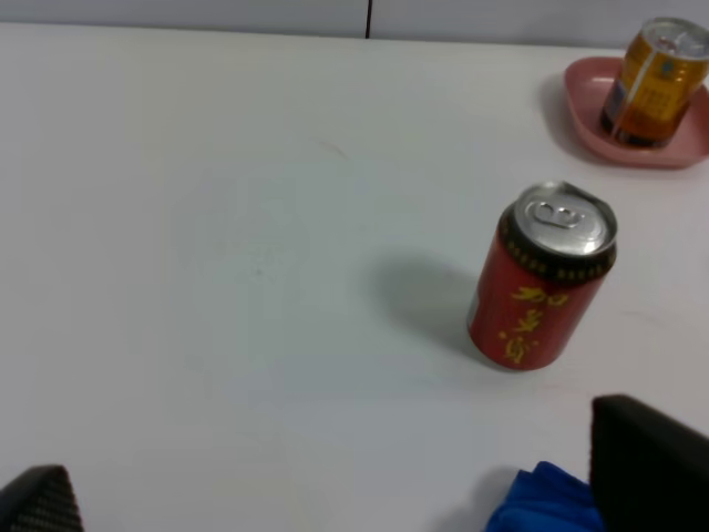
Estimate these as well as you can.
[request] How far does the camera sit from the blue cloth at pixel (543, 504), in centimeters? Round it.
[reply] 37
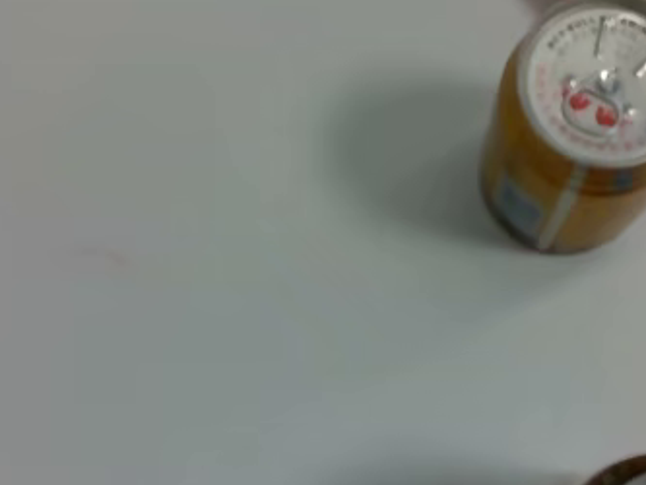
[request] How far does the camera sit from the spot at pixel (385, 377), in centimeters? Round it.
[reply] 45
